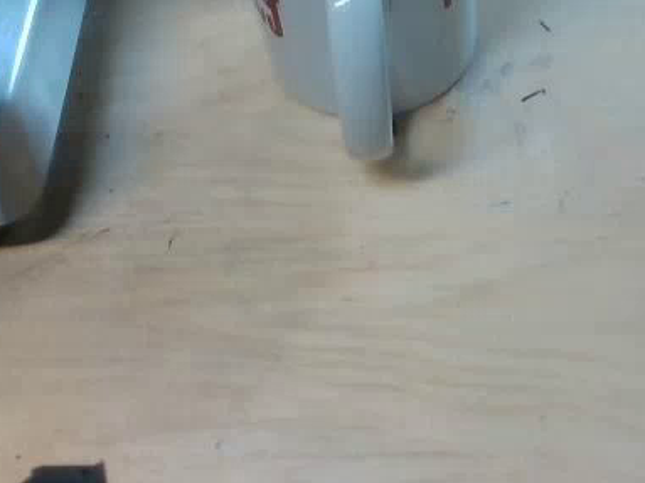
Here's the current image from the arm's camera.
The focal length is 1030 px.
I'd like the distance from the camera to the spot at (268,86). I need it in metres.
0.399 metres.
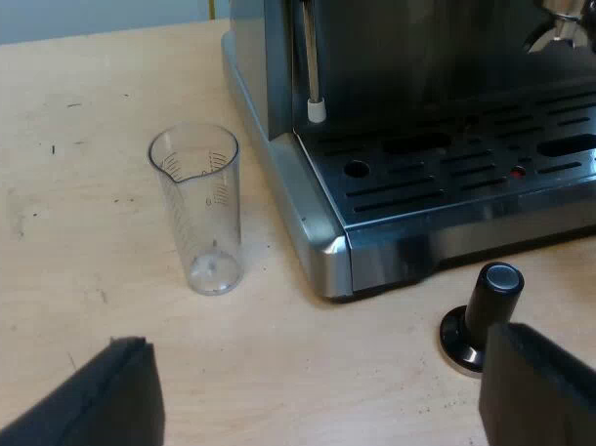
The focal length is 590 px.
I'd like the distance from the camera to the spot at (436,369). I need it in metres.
0.370 metres.
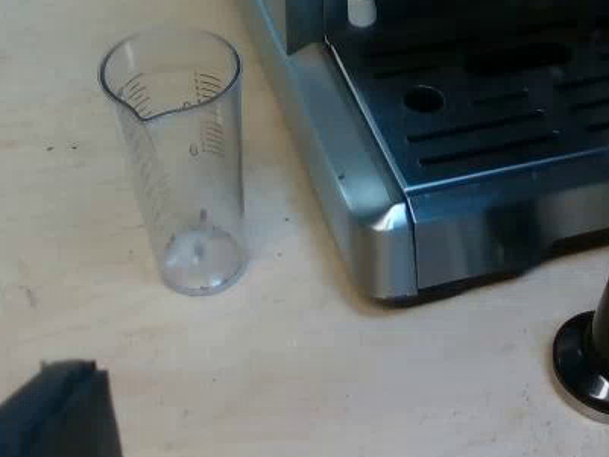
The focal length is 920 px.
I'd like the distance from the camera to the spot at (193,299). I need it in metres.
0.413 metres.
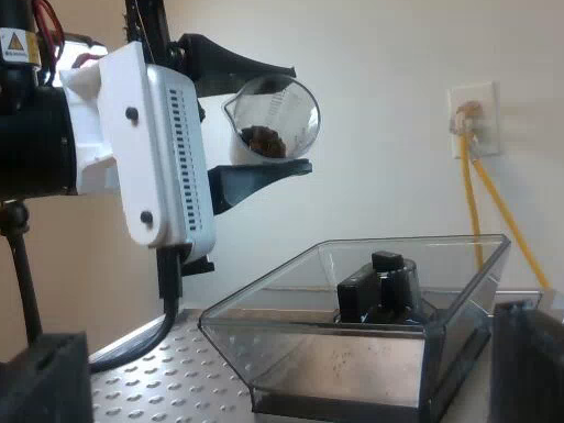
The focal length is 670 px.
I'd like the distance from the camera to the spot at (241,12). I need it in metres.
1.251 metres.
